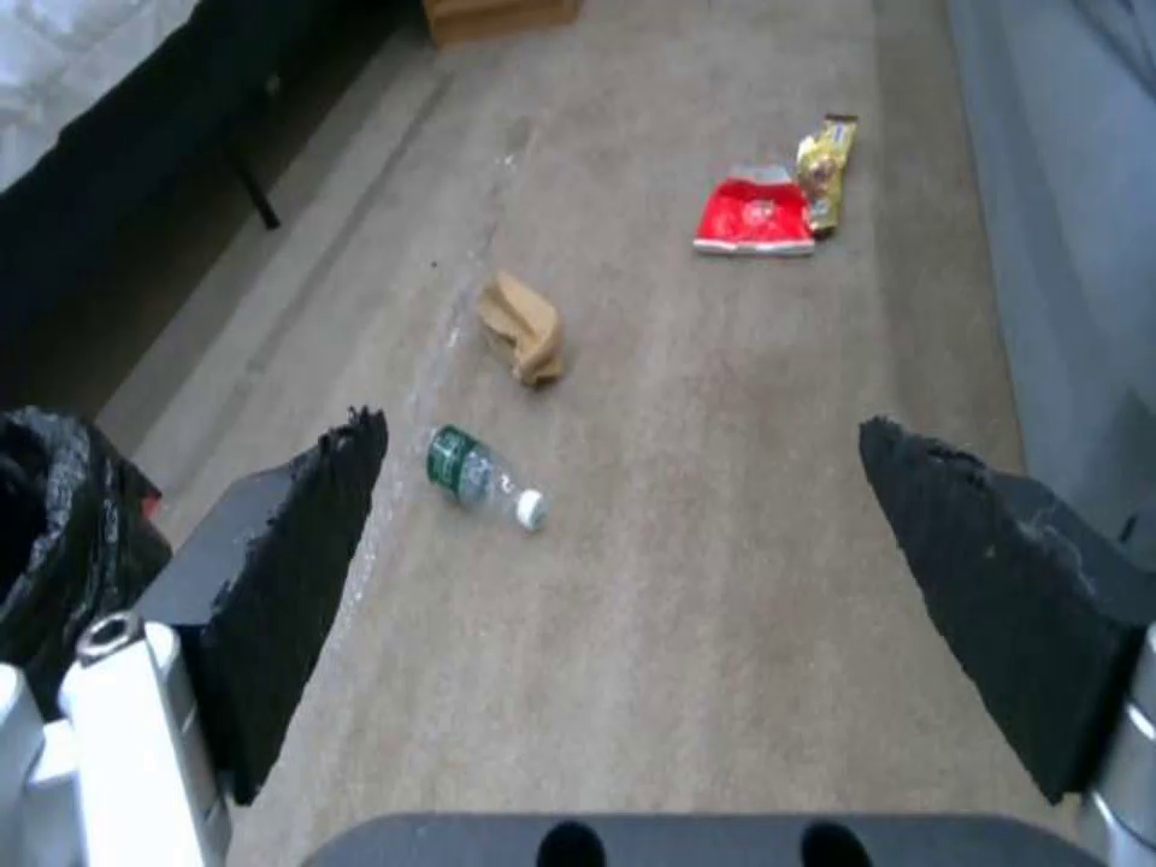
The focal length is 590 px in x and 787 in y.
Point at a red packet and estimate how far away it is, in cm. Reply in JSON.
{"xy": [756, 212], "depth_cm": 84.3}
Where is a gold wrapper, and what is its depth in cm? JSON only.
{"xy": [825, 152], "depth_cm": 89.8}
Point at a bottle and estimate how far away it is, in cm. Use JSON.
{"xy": [464, 465], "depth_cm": 67.8}
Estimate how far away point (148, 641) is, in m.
0.068
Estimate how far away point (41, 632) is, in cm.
42.6
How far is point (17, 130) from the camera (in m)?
0.771
